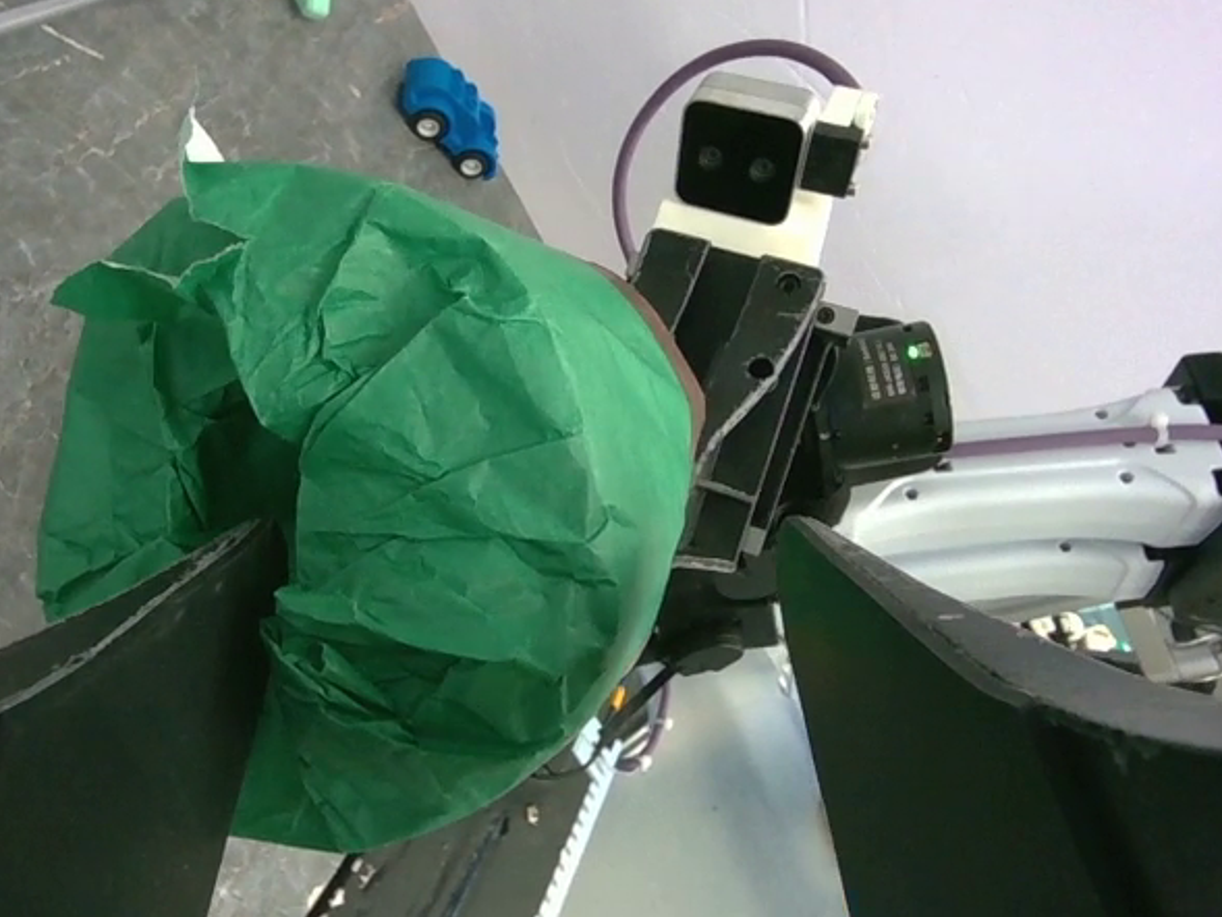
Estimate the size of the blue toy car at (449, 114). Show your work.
Physical size ≈ 9.2 cm
Edge pixels: (405, 70), (496, 161)
Size in pixels = √((496 − 405)² + (161 − 70)²) = 129 px
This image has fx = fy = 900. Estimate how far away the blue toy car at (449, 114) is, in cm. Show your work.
Distance from the camera = focal length × physical size / size in pixels = 900 × 9.2 / 129 = 64.2 cm
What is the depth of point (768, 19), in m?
0.68
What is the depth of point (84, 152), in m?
0.41
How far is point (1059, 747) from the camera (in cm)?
6.9
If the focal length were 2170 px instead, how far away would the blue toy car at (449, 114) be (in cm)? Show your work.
Distance from the camera = focal length × physical size / size in pixels = 2170 × 9.2 / 129 = 154.8 cm
